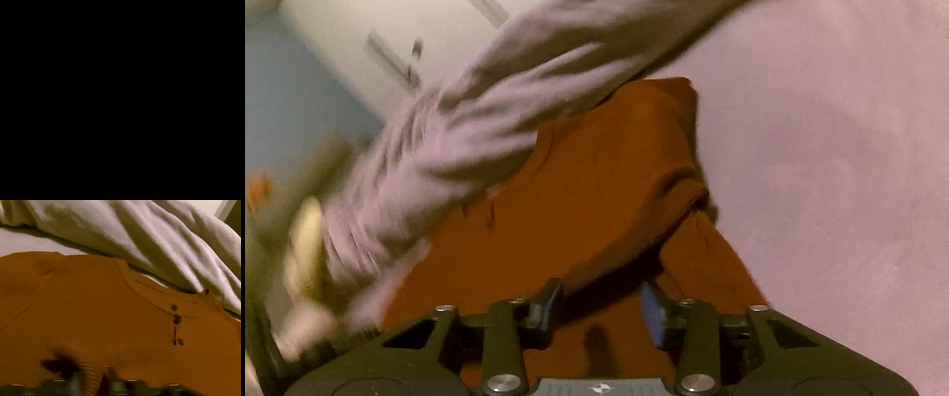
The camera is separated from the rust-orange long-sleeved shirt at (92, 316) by 0.208 m.
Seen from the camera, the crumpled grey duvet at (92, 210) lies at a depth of 0.296 m.
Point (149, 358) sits 0.175 m from the camera.
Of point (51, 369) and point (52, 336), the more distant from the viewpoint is point (52, 336).
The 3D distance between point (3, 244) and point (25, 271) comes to 0.108 m.
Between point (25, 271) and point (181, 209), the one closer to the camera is point (25, 271).
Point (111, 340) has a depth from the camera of 0.196 m.
